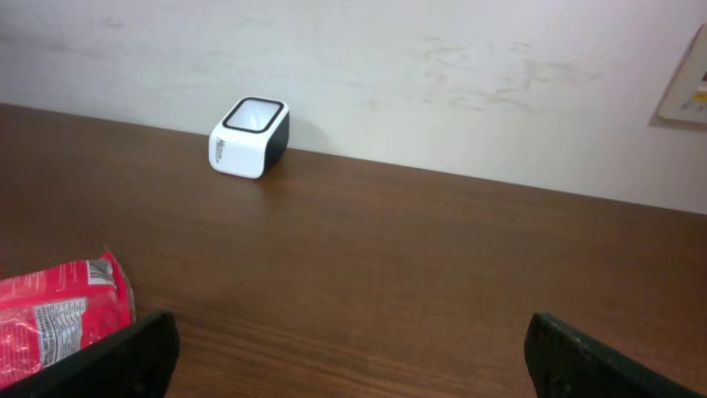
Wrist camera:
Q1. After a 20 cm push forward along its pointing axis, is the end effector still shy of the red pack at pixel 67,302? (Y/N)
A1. N.

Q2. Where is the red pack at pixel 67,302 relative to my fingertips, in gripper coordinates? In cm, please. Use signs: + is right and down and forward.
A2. -19.9, 9.9, 12.2

